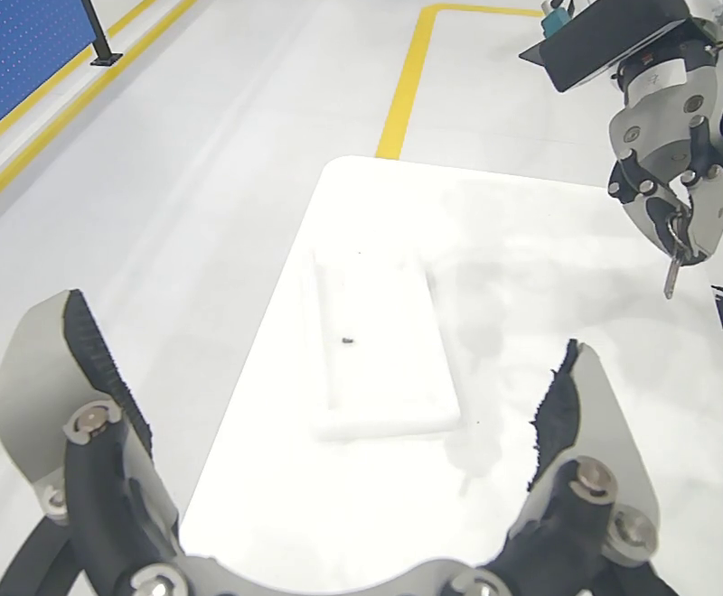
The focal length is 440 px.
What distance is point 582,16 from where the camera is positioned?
9.91 inches

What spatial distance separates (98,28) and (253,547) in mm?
2892

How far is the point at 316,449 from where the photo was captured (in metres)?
0.481

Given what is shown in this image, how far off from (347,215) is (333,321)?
0.212 m

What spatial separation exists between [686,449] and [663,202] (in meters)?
0.356

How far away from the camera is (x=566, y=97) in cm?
211.2

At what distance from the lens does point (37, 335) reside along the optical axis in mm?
89

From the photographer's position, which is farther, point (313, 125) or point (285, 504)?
point (313, 125)

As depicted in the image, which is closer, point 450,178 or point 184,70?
point 450,178

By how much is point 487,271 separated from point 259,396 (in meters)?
0.364

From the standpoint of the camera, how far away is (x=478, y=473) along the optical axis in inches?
18.57

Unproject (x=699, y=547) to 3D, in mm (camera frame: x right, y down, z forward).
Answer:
(342, 251, 433)

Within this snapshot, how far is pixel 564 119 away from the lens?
6.553 ft

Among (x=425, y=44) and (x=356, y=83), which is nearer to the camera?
(x=356, y=83)

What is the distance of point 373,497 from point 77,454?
42.4 cm

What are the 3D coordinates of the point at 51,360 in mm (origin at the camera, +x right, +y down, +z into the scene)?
(-66, 13, 86)

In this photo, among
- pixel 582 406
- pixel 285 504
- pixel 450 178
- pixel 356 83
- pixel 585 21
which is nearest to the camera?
pixel 582 406

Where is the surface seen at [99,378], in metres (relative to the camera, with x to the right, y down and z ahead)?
(-0.058, 0.018, 0.089)

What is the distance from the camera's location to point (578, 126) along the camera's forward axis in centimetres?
196.5

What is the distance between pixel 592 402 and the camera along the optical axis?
0.101m

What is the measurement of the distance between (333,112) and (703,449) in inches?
75.37

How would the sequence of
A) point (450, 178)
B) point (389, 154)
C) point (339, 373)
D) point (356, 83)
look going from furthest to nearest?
point (356, 83) > point (389, 154) > point (450, 178) > point (339, 373)

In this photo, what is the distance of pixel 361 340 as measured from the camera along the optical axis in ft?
1.805
